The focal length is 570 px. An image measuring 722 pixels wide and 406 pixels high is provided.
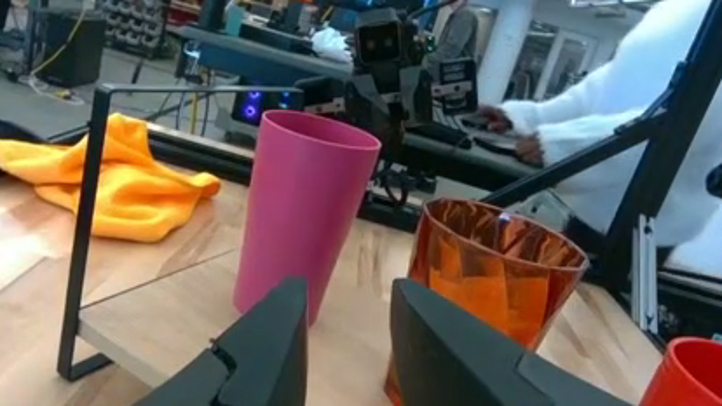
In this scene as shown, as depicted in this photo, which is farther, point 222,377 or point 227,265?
point 227,265

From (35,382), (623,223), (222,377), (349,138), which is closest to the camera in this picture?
(222,377)

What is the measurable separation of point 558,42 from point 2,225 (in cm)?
509.3

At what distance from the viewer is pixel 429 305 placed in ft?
0.30

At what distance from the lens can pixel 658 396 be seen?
0.923ft

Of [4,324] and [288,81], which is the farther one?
[288,81]

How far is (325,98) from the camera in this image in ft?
1.96

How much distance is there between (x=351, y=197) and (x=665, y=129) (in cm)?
55.8

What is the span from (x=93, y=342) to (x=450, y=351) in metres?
0.29

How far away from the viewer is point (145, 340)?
309 mm

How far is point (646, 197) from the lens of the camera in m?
0.77

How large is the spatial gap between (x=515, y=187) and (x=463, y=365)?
762 mm

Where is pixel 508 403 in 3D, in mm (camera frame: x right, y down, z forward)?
(16, 22, 63)

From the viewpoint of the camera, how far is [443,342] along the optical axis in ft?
0.26

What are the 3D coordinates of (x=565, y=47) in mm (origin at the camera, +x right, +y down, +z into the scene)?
(1711, -1311, 4964)

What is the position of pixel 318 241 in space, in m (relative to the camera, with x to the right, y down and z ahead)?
(-0.027, 0.024, 0.351)

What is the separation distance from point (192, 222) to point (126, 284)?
172mm

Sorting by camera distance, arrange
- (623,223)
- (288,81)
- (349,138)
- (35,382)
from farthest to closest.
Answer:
(288,81) > (623,223) > (349,138) > (35,382)

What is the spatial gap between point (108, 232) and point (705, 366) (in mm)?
469

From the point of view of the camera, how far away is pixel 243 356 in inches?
2.78

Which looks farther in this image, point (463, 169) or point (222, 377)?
point (463, 169)

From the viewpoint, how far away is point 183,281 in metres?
0.38

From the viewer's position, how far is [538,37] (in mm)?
4982
